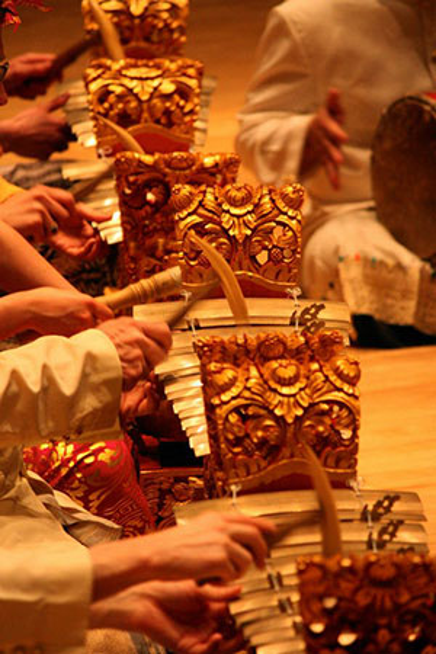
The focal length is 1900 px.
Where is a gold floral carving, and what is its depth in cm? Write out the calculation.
Pixel: (278, 407)
Edges: (208, 422), (356, 388)
Span in the image = √((356 − 208)² + (422 − 388)²) = 152 px
Real span ≈ 22.0 cm
Depth = focal length × real span ÷ span in the image = 1900 × 22.0 ÷ 152 = 275.0 cm
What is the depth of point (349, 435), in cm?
275.9
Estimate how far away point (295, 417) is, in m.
2.73
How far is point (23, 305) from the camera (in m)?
3.10
